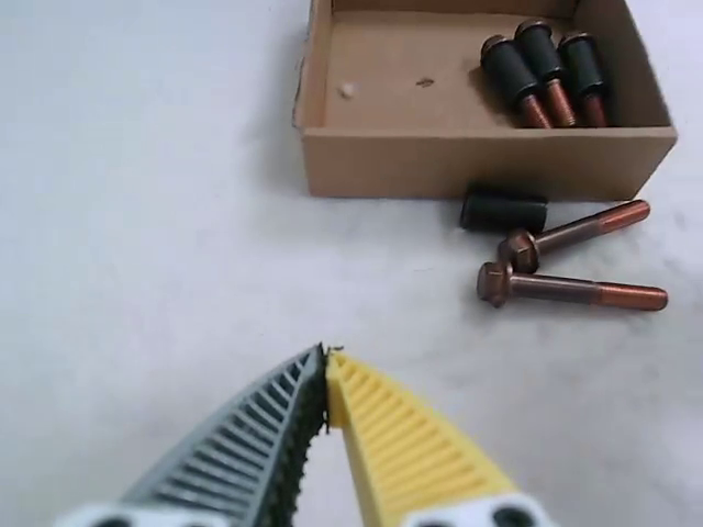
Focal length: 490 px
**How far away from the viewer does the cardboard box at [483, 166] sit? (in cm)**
About 28.7 cm.

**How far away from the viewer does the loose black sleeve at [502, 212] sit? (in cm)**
About 28.7 cm.

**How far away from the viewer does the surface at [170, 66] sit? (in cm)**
About 37.6 cm.

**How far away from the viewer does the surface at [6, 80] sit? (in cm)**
About 34.7 cm.

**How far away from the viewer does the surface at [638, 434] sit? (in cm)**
About 23.9 cm.

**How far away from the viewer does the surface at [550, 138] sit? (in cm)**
About 26.9 cm.

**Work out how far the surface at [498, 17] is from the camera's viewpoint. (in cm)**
About 42.7 cm.

